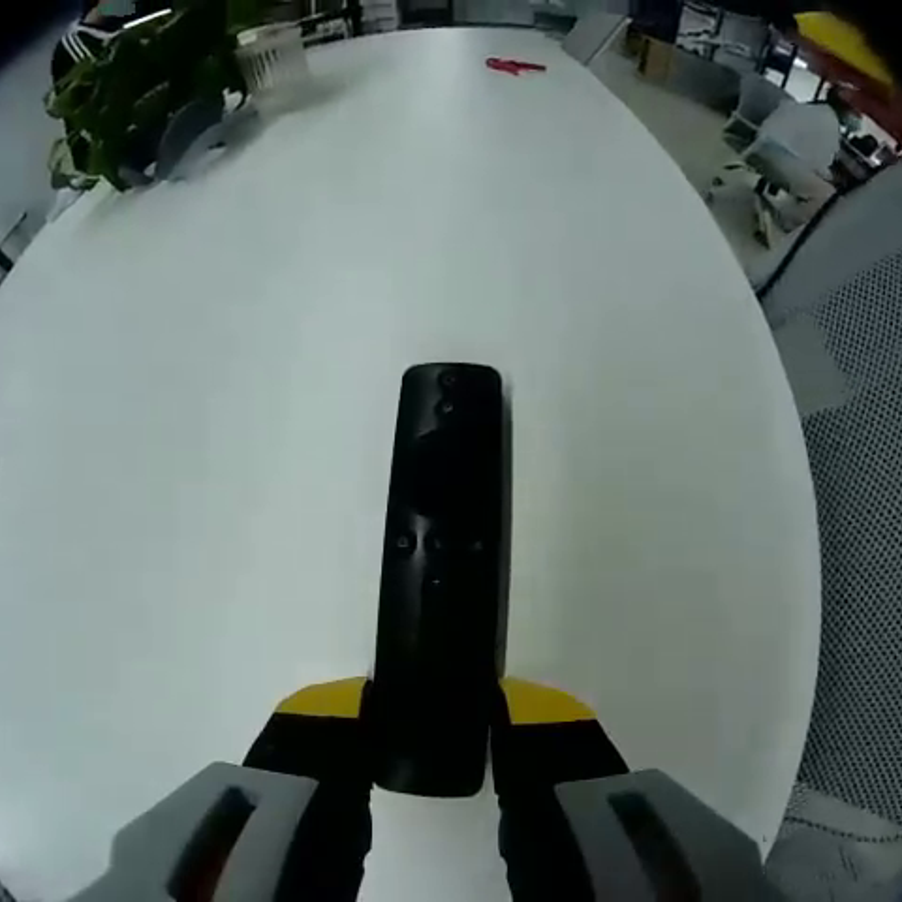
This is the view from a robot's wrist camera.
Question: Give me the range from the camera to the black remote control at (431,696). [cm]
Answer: 10.1 centimetres

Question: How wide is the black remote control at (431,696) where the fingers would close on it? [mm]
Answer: 36 millimetres

